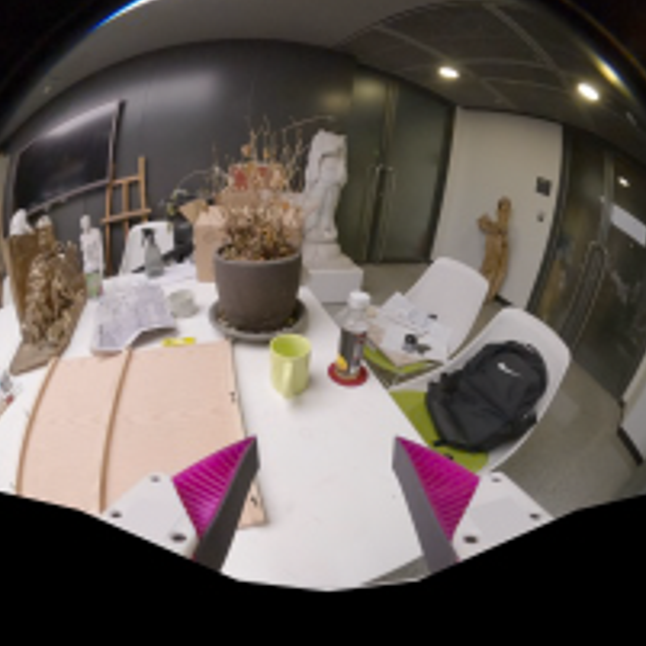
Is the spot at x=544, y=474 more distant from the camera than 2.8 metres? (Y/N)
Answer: N.
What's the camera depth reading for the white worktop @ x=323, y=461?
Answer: Around 0.423 metres.
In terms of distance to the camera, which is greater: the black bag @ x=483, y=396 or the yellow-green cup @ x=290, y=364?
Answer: The black bag.
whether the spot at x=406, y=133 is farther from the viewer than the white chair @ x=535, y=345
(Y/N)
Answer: Y.
